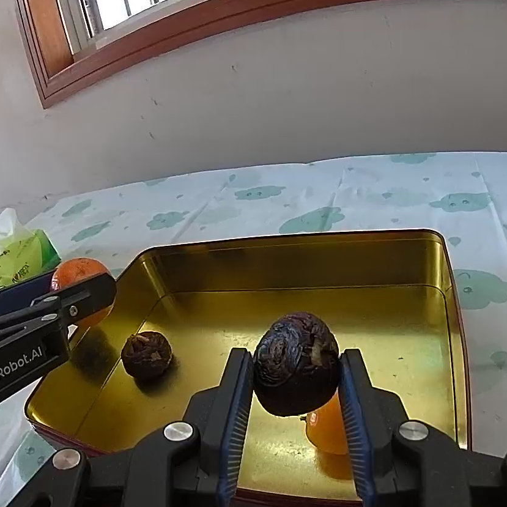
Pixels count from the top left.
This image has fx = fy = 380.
Input: Next: the tray at (x=380, y=288) or the dark wrinkled fruit at (x=298, y=369), which is closer to the camera?
Output: The dark wrinkled fruit is nearer.
Input: how wide is the dark wrinkled fruit at (x=298, y=369), more than 10 mm?
Output: yes
Input: Quick check: how far is the tray at (x=380, y=288) from the small orange at (x=74, y=270)? No need to be exact.
Output: About 209 mm, straight-line.
